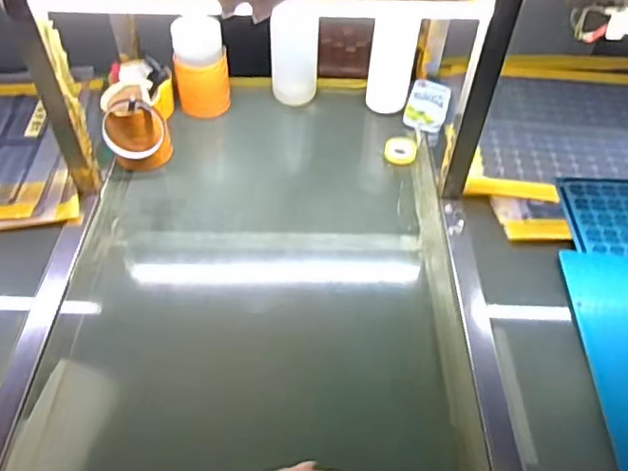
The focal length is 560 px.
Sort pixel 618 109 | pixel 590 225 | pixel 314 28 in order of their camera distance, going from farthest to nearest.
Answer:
1. pixel 618 109
2. pixel 314 28
3. pixel 590 225

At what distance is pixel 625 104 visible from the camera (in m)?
0.925

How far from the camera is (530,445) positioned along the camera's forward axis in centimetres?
55.4

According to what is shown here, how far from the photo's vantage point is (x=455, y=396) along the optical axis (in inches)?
23.04

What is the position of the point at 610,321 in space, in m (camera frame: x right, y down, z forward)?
(0.336, 0.098, 0.647)

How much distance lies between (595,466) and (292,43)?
0.666m

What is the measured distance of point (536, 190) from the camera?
2.546 ft

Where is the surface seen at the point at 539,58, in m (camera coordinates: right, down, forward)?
(0.406, -0.320, 1.022)

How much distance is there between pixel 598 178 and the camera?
31.73 inches

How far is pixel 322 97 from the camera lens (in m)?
0.909

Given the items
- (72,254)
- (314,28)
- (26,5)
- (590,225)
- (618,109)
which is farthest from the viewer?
(618,109)

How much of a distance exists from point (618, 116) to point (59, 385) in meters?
0.889

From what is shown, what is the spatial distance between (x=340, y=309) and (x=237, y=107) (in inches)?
16.07

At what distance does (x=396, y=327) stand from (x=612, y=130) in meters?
0.510

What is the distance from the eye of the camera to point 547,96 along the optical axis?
0.931 meters

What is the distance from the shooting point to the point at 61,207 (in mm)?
714

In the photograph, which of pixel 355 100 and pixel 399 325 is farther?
pixel 355 100

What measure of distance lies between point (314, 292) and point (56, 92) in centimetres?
37.8

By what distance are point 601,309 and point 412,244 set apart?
0.749 ft

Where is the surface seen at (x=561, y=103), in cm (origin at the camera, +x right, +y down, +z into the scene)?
(40.2, -21.4, 92.2)

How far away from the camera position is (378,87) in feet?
2.852

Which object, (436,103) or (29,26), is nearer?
(29,26)

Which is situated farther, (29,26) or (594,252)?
(594,252)
